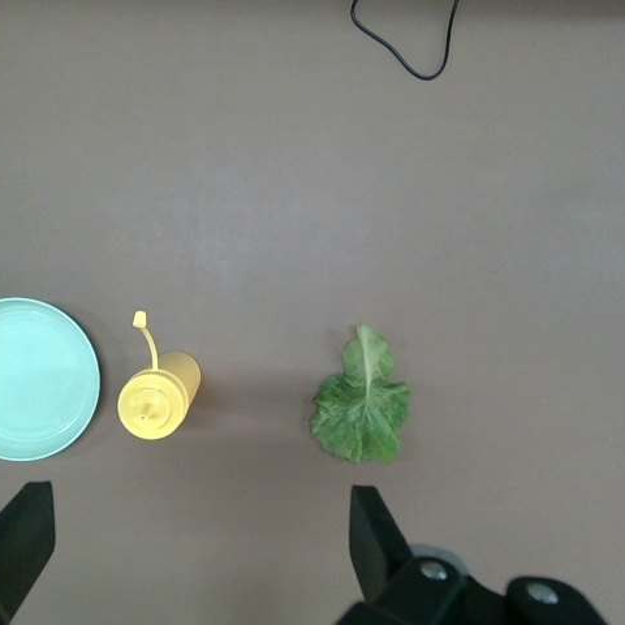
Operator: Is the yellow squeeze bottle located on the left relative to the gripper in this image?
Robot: Yes
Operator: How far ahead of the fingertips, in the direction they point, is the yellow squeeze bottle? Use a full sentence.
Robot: Along the tool axis, the yellow squeeze bottle sits beyond the tool tip by 28.4cm.
